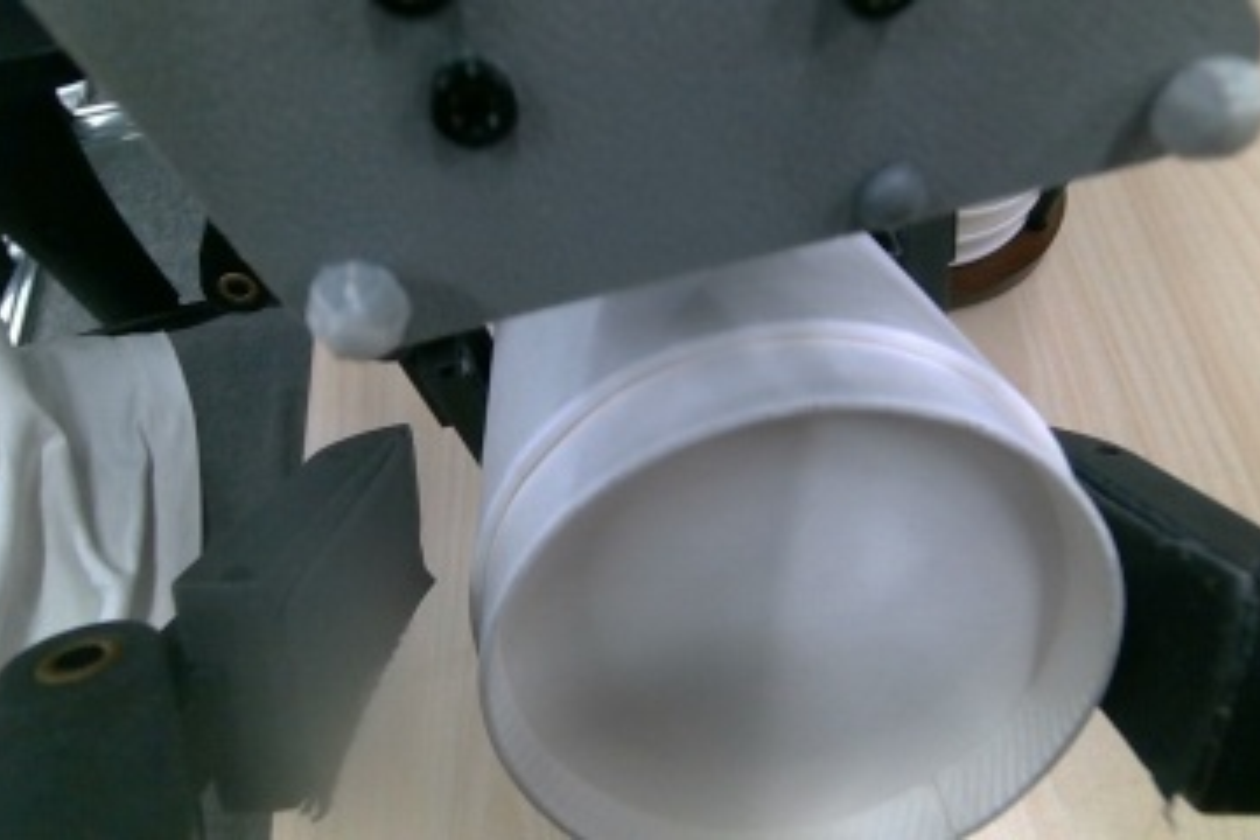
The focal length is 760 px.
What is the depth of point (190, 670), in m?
0.06
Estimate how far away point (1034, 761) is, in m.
0.07
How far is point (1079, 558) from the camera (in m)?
0.06
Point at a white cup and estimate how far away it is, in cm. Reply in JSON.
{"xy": [796, 603], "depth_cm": 7.5}
